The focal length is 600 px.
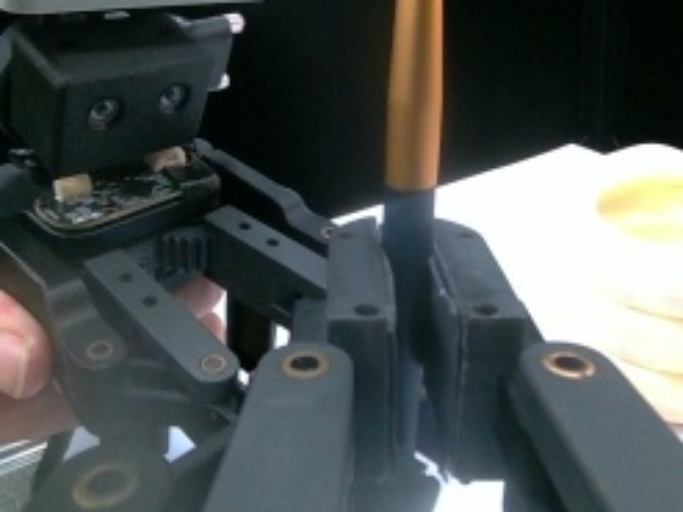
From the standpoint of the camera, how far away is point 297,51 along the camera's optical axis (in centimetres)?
91.6

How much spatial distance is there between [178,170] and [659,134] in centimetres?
130.5

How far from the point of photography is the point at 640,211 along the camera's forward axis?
0.320 metres

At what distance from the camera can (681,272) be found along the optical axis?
250 mm

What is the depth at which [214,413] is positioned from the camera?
11.8 cm

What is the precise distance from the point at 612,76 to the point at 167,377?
1.197 m

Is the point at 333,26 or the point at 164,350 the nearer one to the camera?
the point at 164,350

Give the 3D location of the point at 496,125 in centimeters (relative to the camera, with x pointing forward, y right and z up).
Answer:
(108.9, 28.4, 23.8)

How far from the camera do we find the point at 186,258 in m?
0.171

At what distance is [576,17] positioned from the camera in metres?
1.077

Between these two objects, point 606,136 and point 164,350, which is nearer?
point 164,350

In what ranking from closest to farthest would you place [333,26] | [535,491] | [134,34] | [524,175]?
[535,491] → [134,34] → [524,175] → [333,26]

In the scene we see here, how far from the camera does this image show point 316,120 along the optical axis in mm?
968

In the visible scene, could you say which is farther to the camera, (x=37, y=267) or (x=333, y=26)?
(x=333, y=26)

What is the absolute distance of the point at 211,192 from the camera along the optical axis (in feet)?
0.572

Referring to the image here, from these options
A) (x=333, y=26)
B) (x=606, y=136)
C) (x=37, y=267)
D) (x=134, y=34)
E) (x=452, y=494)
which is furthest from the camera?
(x=606, y=136)

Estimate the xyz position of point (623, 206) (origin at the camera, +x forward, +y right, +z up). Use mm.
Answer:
(315, 150, 27)

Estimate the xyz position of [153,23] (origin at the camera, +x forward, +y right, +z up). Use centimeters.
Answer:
(16.5, -5.2, 6.5)

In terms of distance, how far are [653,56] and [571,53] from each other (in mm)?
189

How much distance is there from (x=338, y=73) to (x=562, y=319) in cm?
67.6

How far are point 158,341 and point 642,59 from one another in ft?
4.149

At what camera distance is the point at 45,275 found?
0.447ft

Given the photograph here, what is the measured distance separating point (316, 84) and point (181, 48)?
31.82 inches
